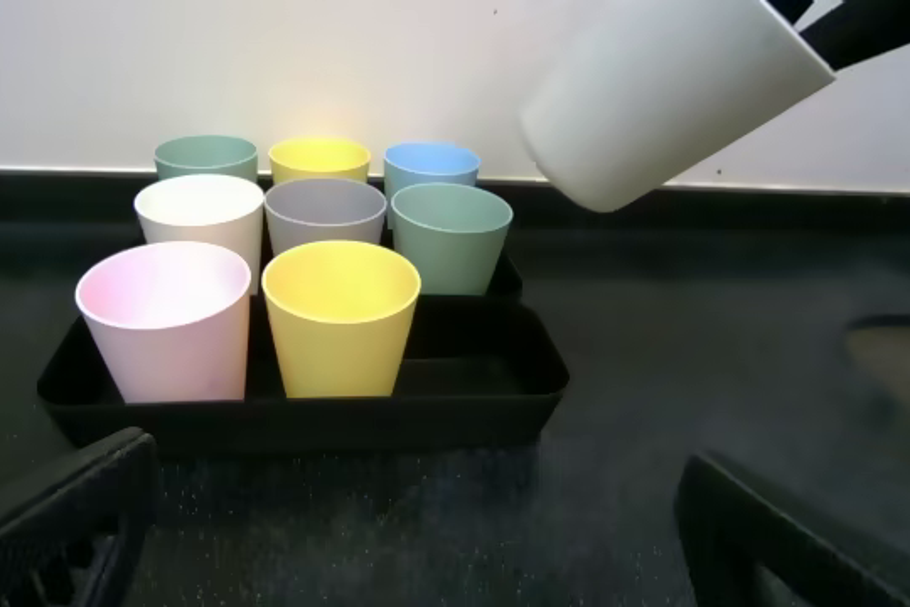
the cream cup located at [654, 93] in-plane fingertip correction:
7.7 cm right, 5.7 cm up.
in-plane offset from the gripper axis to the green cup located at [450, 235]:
2.0 cm right, 3.1 cm down.
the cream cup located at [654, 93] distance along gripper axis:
12.1 cm.
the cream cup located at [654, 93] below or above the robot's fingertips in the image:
Above.
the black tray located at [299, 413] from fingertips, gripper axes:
5.2 cm left, 8.8 cm down, 13.5 cm forward.
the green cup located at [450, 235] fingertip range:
23.4 cm.
